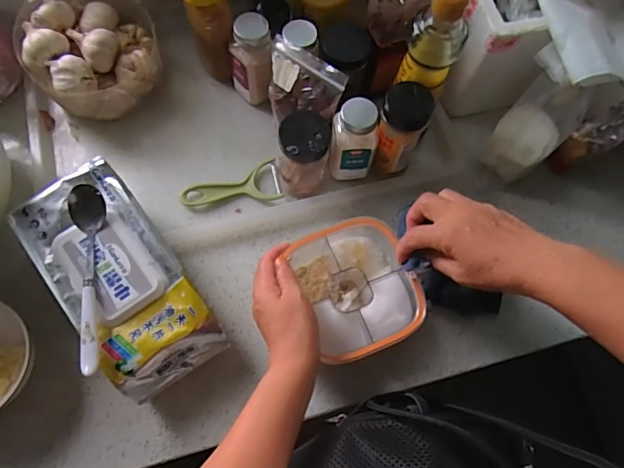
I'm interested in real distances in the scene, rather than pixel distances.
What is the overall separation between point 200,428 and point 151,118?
41.2cm

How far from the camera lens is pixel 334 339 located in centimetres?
48.7

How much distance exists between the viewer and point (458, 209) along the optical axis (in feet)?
1.36

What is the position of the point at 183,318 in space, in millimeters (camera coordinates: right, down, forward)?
(-130, 85, 467)

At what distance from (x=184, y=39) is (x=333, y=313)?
45.4 centimetres

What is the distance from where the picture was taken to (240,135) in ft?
2.08

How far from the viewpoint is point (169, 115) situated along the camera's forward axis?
2.133ft

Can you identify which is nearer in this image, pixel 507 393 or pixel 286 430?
pixel 286 430

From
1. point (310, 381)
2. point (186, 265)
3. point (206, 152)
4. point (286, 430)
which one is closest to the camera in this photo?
point (286, 430)

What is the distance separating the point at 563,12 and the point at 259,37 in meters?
0.33

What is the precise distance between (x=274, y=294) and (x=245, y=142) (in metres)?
0.27

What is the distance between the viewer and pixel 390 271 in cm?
52.8

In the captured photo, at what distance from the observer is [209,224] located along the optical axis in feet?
1.92

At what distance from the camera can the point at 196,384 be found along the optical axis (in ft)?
1.70

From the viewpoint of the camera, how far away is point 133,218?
0.48m

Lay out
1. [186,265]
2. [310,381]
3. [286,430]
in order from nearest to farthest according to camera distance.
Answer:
1. [286,430]
2. [310,381]
3. [186,265]

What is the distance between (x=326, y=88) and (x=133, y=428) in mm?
430

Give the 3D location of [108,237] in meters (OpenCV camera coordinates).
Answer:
(-0.208, 0.003, 0.473)

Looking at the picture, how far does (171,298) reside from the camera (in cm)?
46.8

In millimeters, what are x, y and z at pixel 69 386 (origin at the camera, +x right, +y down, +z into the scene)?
(-269, 169, 512)

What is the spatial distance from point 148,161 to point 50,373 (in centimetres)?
28.1

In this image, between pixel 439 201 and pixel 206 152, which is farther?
pixel 206 152
